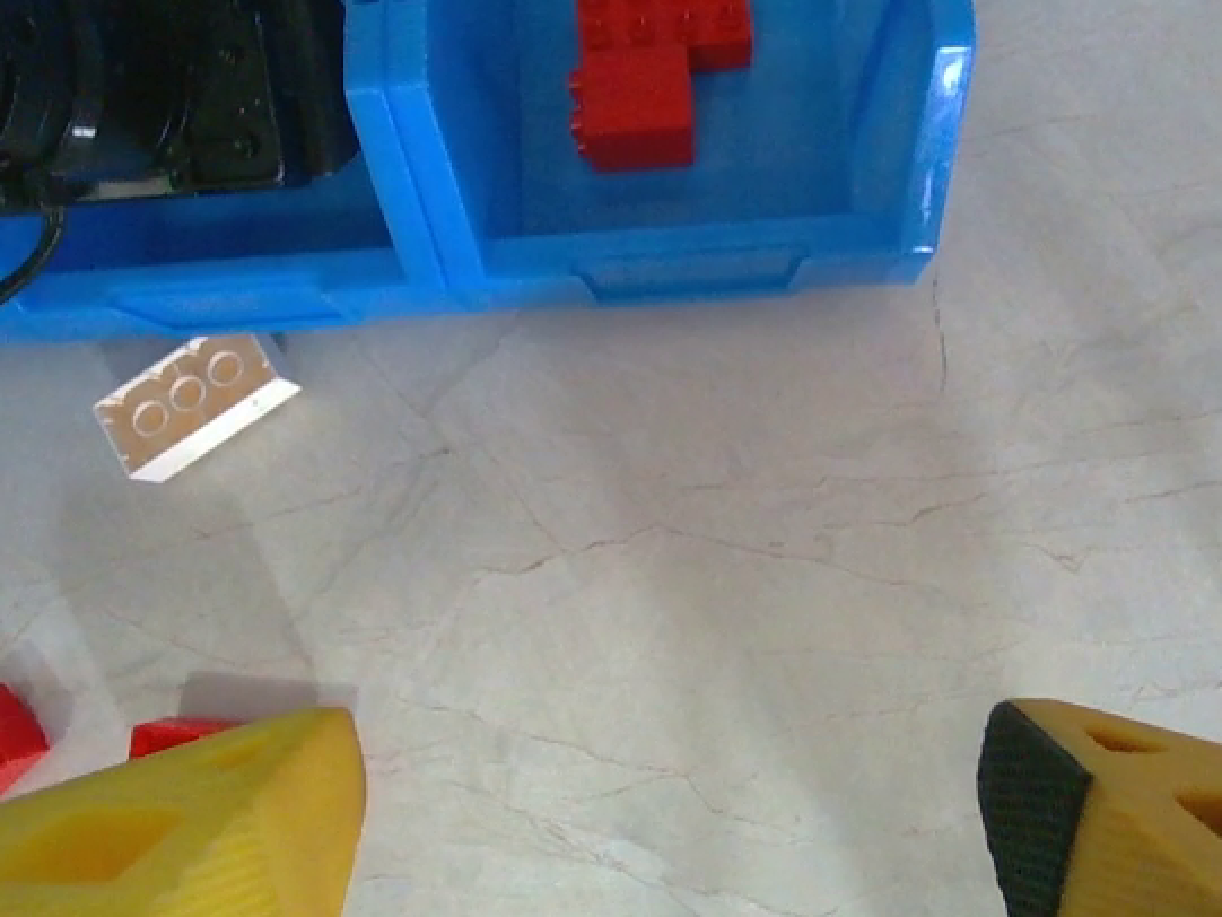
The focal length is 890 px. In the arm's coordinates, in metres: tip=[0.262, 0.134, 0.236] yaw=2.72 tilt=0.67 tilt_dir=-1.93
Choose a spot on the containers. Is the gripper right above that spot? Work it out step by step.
Containers: pixel (940, 102)
Where the gripper would land: (703, 653)
Offset right in the image ≈ 0.067 m
Offset up in the image ≈ 0.144 m
Image right, in the arm's axes = (cos(yaw), sin(yaw)) = (cos(2.72), sin(2.72)) = (-0.912, 0.409)
Image up, in the arm's axes = (-sin(yaw), cos(yaw)) = (-0.409, -0.912)
Move = offset right × image right + offset up × image up = 0.067 × (-0.912, 0.409) + 0.144 × (-0.409, -0.912) = (-0.120, -0.104) m
New position = tip + move = (0.262, 0.134) + (-0.120, -0.104) = (0.142, 0.030) m
Distance to move = √((-0.120)² + (-0.104)²) = 0.159 m
Lined up (within 0.02 m)? 0.159 ≥ 0.02, so no
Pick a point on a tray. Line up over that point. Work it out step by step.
Tray: pixel (669, 145)
Where the gripper would land: (703, 653)
Offset right in the image ≈ -0.008 m
Offset up in the image ≈ 0.178 m
Image right, in the arm's axes = (cos(yaw), sin(yaw)) = (cos(2.72), sin(2.72)) = (-0.912, 0.409)
Image up, in the arm's axes = (-sin(yaw), cos(yaw)) = (-0.409, -0.912)
Move = offset right × image right + offset up × image up = -0.008 × (-0.912, 0.409) + 0.178 × (-0.409, -0.912) = (-0.066, -0.166) m
New position = tip + move = (0.262, 0.134) + (-0.066, -0.166) = (0.196, -0.032) m
Distance to move = √((-0.066)² + (-0.166)²) = 0.179 m
Lined up before moving (within 0.02 m)? 0.179 ≥ 0.02, so no
